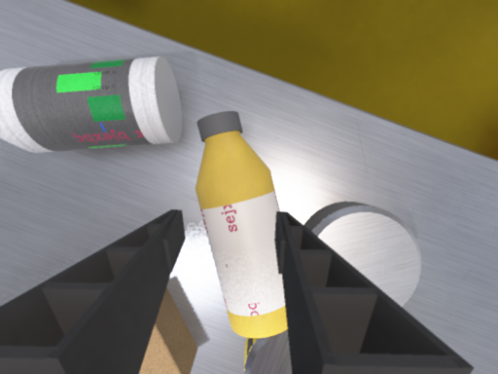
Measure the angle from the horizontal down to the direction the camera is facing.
About 87°
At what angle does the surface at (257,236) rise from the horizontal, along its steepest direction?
About 17°
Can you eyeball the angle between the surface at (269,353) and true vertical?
About 90°
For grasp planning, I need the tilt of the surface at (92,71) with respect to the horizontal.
About 30°
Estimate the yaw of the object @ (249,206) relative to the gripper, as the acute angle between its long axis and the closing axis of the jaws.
About 75°
